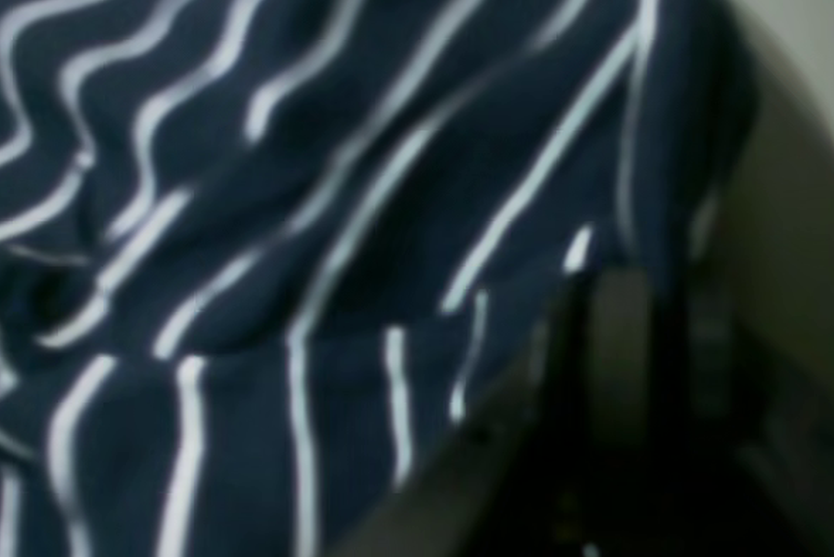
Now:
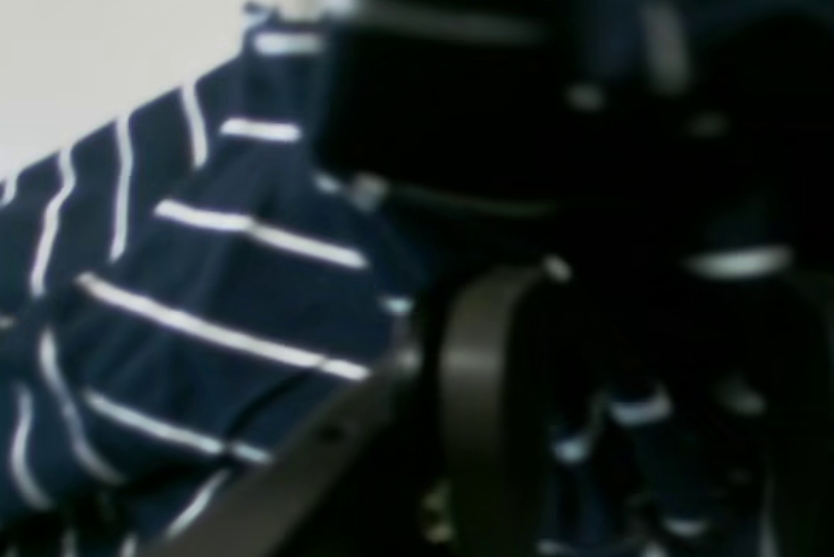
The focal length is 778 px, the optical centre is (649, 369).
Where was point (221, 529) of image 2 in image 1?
on the gripper
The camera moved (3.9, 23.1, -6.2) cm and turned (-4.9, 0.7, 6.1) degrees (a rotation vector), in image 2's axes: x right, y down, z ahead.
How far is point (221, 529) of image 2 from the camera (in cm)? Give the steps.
Match in image 1: it moves with the camera, so can't triangulate
Estimated depth ≈ 6.8 cm
